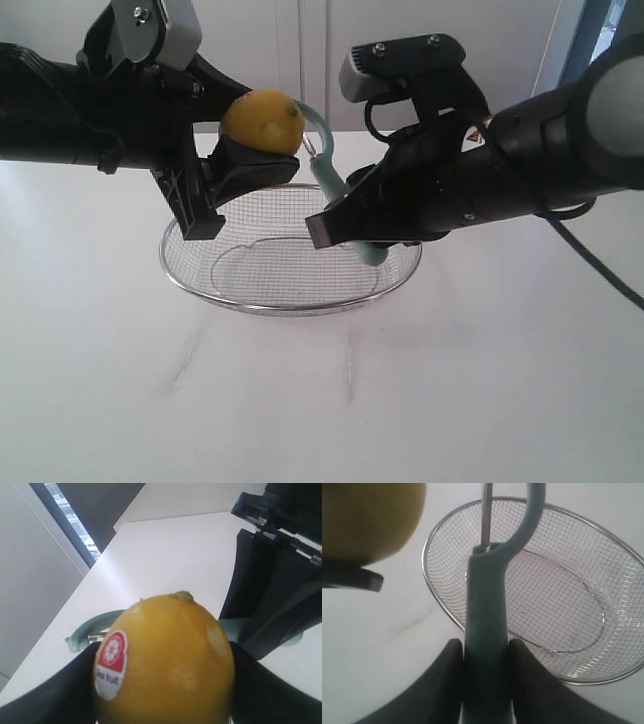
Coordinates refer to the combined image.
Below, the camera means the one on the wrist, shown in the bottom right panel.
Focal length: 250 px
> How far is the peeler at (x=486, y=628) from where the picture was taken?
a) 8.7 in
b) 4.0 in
b) 4.0 in
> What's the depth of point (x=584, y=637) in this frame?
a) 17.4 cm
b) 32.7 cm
b) 32.7 cm
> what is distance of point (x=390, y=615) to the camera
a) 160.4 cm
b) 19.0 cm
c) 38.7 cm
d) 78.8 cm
c) 38.7 cm
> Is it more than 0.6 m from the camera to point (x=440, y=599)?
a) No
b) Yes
a) No
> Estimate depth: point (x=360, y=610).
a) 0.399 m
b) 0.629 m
a) 0.399 m
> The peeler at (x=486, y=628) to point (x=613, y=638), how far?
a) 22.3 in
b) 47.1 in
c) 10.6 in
c) 10.6 in
